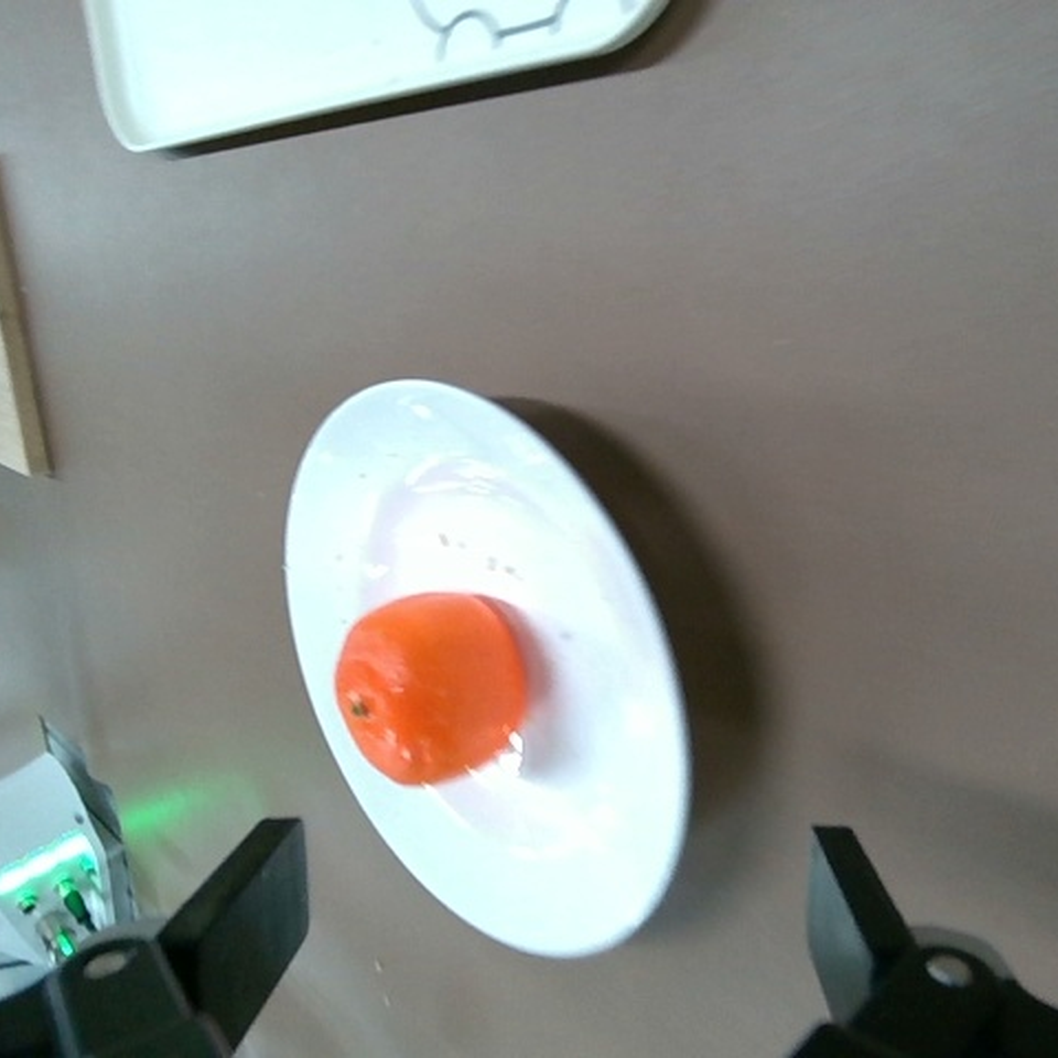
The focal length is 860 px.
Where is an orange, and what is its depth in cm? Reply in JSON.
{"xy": [430, 677], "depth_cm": 30.0}
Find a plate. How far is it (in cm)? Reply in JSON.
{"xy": [426, 490], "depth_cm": 34.6}
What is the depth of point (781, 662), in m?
0.265
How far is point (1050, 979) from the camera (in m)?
0.230
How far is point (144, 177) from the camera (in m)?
0.466
